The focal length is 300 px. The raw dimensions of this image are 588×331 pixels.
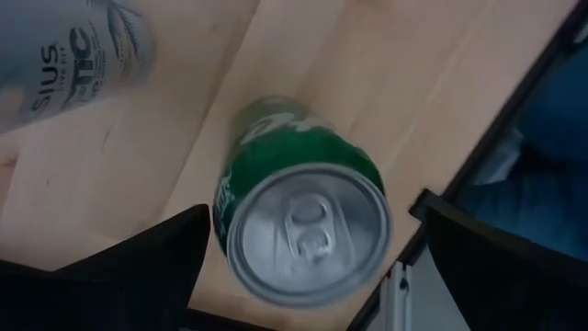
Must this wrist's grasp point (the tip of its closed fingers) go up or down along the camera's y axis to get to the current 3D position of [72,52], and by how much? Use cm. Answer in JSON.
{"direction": "up", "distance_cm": 5.9}

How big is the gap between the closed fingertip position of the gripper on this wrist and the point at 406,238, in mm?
185

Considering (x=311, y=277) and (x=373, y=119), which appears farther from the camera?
(x=373, y=119)

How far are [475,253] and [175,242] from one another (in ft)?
0.27

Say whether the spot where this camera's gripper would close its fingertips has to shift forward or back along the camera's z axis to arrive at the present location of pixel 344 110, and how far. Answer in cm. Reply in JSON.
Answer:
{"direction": "forward", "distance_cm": 10.4}

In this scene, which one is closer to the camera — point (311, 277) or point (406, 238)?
point (311, 277)

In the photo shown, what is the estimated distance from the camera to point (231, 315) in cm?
26.1

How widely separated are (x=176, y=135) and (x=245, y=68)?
2.51 inches

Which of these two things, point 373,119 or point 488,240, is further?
point 373,119

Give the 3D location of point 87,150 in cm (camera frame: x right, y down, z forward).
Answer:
(-13.5, -1.2, 19.1)

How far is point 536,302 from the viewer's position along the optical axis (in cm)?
6.4

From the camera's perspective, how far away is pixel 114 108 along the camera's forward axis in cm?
18.5

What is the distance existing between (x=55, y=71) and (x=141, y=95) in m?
0.09

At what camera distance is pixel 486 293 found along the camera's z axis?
78 mm

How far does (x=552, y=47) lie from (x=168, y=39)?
0.28 metres

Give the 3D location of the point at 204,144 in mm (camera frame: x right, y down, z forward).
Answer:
(-63, -16, 203)

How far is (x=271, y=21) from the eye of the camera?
0.18m

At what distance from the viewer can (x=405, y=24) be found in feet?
0.66

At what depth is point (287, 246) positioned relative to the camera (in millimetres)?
94

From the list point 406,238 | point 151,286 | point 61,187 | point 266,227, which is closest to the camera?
point 151,286

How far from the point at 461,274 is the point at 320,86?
0.491ft

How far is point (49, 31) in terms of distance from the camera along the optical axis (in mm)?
89

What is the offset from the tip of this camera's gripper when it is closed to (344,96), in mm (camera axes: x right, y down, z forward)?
(24, -70, 100)

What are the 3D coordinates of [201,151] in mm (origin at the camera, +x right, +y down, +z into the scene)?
(-65, -12, 205)

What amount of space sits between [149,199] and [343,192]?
0.17 metres

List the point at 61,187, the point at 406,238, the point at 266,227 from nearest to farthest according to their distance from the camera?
the point at 266,227 < the point at 61,187 < the point at 406,238

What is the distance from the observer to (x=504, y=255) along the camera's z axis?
0.07 meters
